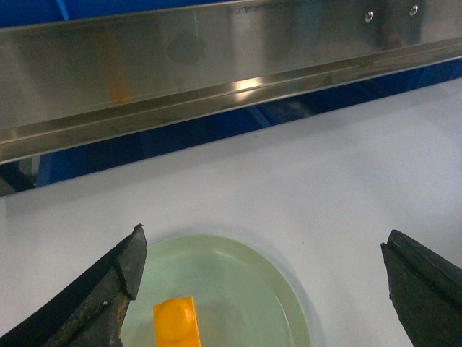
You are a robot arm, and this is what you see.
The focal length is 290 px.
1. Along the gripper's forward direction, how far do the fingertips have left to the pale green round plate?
0.105 m.
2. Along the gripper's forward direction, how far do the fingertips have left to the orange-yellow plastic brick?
0.042 m.
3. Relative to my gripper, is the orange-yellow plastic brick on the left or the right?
Left.
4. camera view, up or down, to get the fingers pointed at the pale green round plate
Down.
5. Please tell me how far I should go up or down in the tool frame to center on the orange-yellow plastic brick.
0.107 m down.
